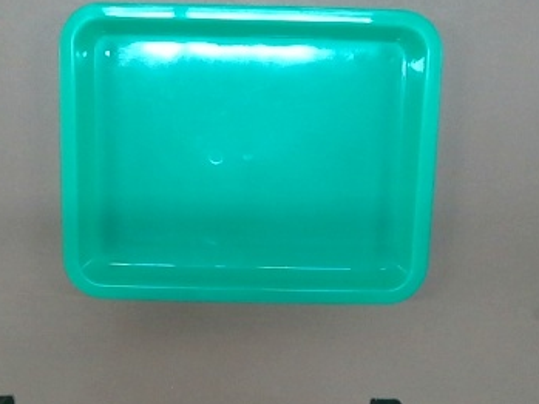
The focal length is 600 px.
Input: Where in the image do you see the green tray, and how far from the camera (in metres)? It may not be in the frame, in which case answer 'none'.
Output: (250,151), 0.554m
